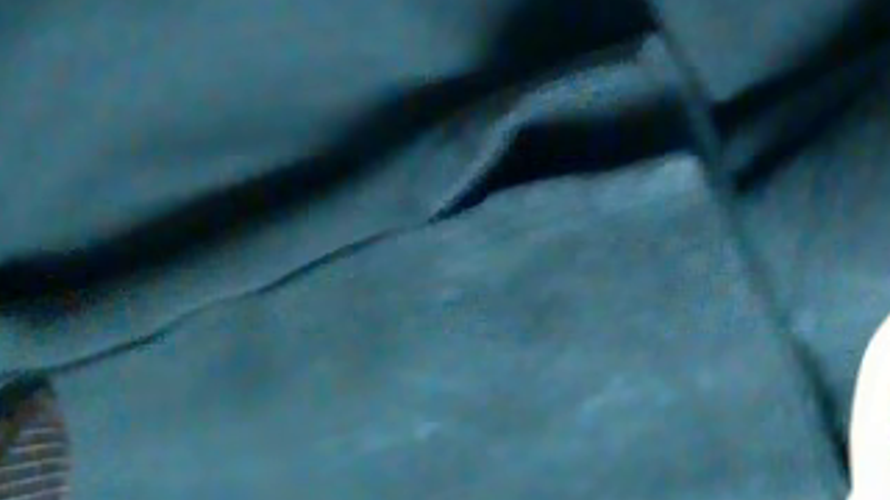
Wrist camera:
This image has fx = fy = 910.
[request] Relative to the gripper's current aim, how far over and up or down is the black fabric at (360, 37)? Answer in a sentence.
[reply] For a straight-on approach to the black fabric, shift the end effector 2.2 cm to the left and 1.5 cm up.
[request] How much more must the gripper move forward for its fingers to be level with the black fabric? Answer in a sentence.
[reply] Depth-wise, along the approach, the black fabric lies in front of the fingers by 8.7 cm.
